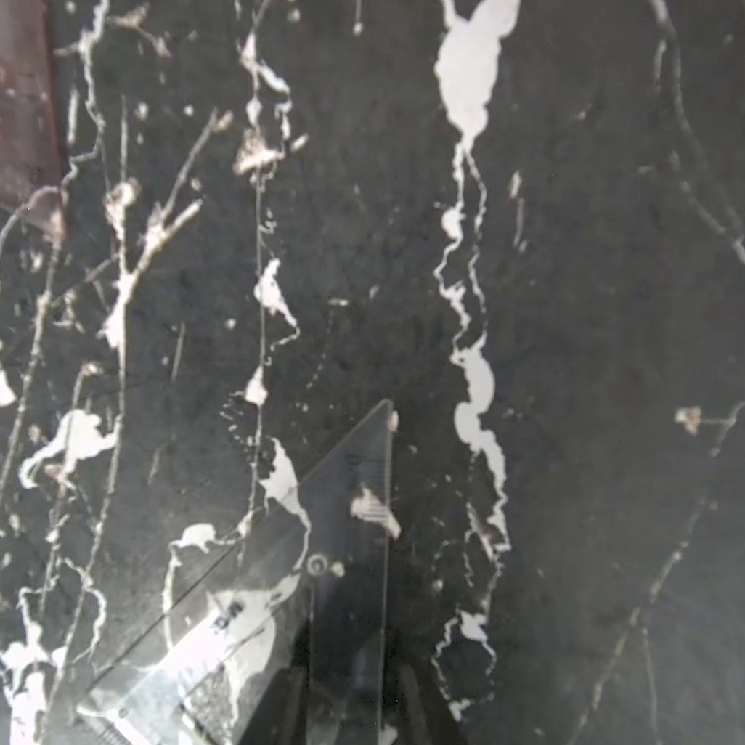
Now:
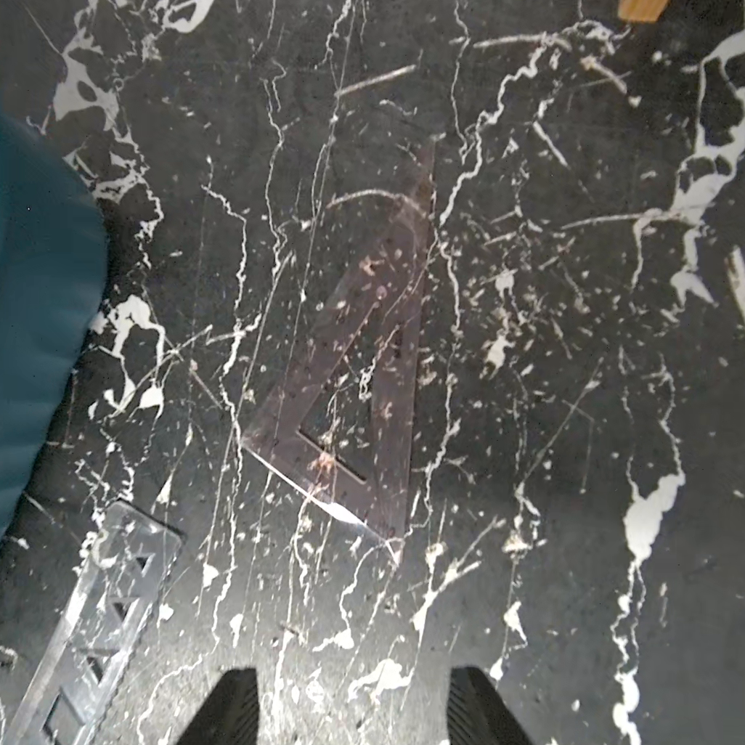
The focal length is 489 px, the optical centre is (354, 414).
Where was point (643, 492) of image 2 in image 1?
[469, 6]
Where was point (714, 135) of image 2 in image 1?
out of view
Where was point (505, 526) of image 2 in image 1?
[234, 124]
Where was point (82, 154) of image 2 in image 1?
out of view
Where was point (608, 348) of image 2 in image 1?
out of view
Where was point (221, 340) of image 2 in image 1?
out of view
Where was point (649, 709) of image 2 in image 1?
[516, 403]
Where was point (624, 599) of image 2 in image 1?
[455, 217]
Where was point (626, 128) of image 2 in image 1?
out of view
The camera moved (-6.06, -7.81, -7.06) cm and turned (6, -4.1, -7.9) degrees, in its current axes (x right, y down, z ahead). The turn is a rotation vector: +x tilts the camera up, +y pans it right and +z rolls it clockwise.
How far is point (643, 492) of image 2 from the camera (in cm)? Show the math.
Match in image 1: (469, 6)
Lens distortion: small, but non-square pixels can throw off triangulation
Depth by eye ≈ 16.1 cm
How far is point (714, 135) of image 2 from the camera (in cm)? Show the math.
Match in image 1: out of view, so can't triangulate
Depth by eye ≈ 15.9 cm
